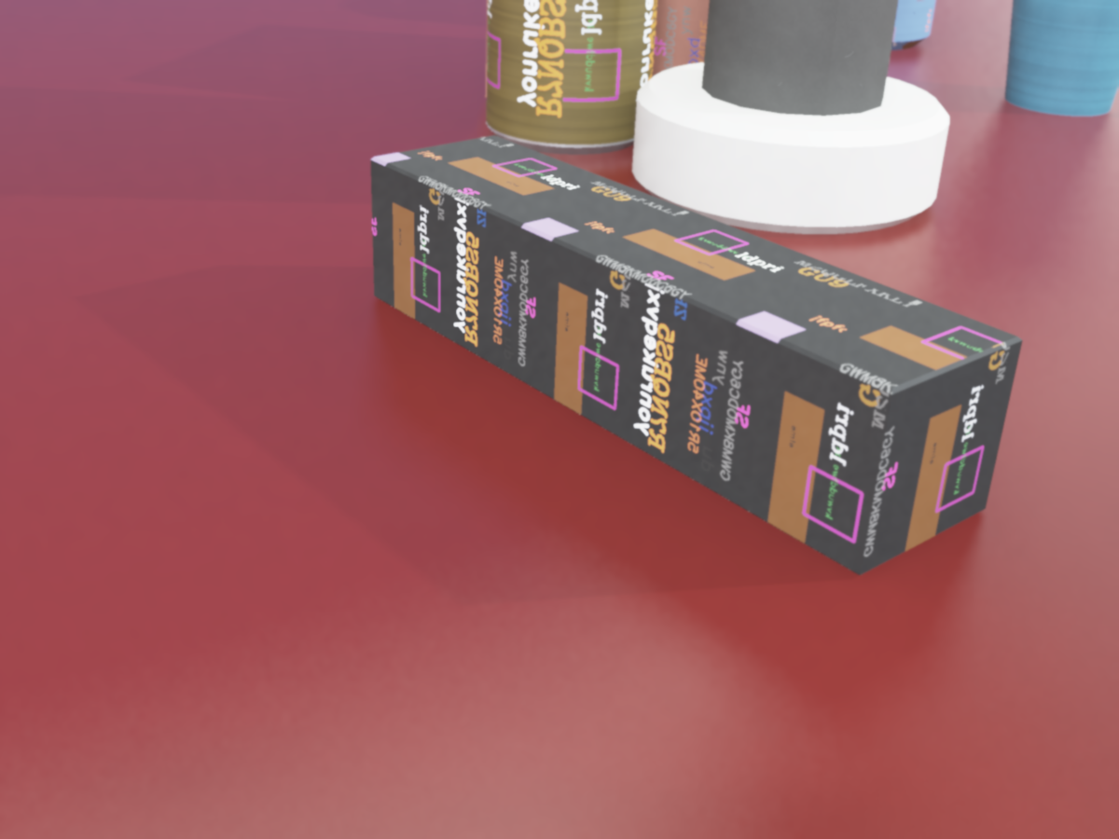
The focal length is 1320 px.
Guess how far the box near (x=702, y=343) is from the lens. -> 27.9 cm
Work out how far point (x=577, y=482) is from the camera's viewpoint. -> 29.2 cm
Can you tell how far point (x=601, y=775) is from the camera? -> 21.0 cm
